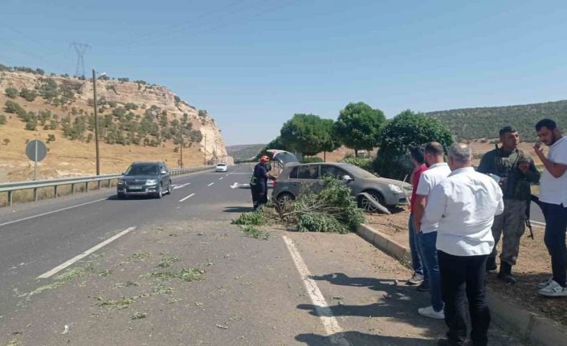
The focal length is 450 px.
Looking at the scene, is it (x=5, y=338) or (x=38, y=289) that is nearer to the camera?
(x=5, y=338)

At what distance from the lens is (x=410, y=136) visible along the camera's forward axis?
22.6 m

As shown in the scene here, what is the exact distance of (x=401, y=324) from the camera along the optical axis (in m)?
4.73

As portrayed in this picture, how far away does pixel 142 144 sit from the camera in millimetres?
72438

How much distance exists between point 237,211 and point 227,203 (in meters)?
2.81

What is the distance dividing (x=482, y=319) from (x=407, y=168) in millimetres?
18522

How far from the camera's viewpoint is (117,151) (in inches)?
2451

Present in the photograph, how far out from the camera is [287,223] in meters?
11.9

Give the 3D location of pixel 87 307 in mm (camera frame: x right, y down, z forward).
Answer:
(-2256, 1548, 5191)

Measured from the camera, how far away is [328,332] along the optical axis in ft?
14.6

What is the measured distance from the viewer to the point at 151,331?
176 inches

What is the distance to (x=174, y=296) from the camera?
561cm

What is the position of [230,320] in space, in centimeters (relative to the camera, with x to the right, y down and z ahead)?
(-57, 156, 476)

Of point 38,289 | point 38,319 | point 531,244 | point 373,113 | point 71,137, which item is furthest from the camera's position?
point 71,137

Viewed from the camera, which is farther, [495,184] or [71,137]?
[71,137]

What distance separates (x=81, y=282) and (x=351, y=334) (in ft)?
12.9

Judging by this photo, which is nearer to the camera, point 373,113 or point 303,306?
point 303,306

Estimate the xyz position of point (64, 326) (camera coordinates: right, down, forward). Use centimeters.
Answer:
(-222, 156, 457)

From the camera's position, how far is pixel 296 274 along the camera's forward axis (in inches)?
267

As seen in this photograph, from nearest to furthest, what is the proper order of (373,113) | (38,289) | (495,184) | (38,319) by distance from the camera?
1. (495,184)
2. (38,319)
3. (38,289)
4. (373,113)

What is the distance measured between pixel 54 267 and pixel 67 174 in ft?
110

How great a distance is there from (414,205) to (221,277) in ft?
9.79

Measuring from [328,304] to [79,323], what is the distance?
272 centimetres
